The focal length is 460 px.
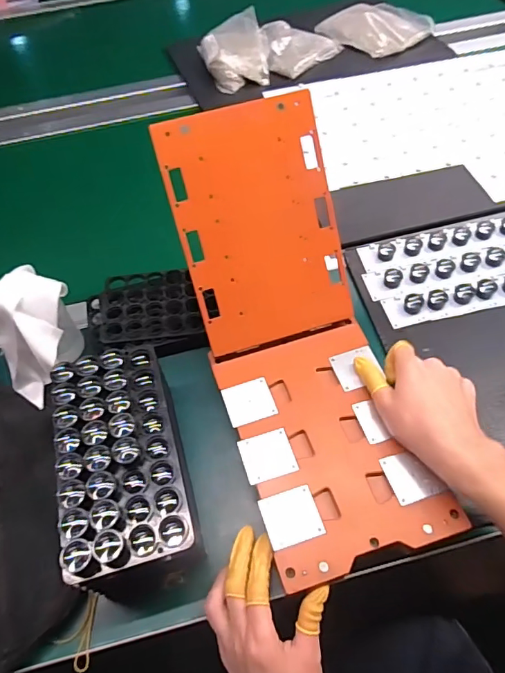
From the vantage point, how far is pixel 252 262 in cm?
48.1

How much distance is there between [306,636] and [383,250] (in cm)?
44.0

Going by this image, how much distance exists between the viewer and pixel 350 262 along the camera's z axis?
60.7 cm

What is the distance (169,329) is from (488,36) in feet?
3.12

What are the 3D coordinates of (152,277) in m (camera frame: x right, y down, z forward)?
(-0.125, -0.074, 0.583)

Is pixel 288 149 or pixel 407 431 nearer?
pixel 407 431

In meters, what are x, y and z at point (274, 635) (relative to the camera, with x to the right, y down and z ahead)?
(0.018, 0.242, 0.370)

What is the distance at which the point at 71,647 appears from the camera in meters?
0.39

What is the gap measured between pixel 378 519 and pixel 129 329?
331 millimetres

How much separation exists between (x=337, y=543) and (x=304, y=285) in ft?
0.83

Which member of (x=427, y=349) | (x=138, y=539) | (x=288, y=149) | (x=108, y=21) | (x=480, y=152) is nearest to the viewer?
(x=138, y=539)

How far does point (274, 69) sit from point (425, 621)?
0.89 m

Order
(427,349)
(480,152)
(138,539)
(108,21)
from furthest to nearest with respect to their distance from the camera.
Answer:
1. (108,21)
2. (480,152)
3. (427,349)
4. (138,539)

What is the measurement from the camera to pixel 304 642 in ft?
1.24

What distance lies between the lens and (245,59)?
84.1 cm

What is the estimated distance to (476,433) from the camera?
400mm

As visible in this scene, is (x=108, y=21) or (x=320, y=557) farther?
(x=108, y=21)

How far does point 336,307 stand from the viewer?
506 millimetres

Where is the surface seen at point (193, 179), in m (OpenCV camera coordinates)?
(-0.057, -0.152, 0.453)

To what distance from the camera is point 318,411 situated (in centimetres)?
46.5

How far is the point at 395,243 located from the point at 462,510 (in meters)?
0.34

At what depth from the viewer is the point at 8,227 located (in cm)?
89.5

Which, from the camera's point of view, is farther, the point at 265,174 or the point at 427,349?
the point at 427,349
